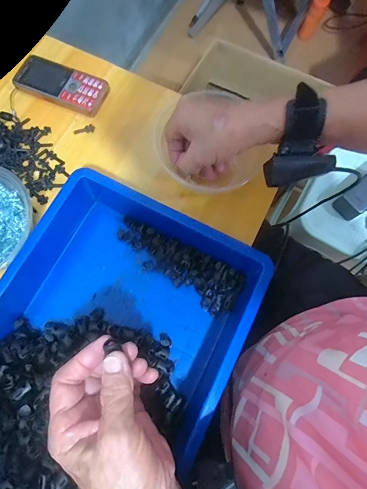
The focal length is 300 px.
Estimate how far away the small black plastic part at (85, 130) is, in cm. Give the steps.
Edge pixels: (74, 131), (95, 128)
Real size across the line of sight ≈ 3.0 cm
Size in the image = √((95 - 74)² + (131 - 128)²) = 21 px
Distance = focal length · real size / size in the image = 300 · 3.0 / 21 = 42.9 cm
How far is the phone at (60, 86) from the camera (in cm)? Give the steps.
Edge pixels: (18, 70), (104, 101)
Real size across the line of sight ≈ 13.1 cm
Size in the image = √((104 - 18)² + (101 - 70)²) = 91 px
Distance = focal length · real size / size in the image = 300 · 13.1 / 91 = 43.2 cm
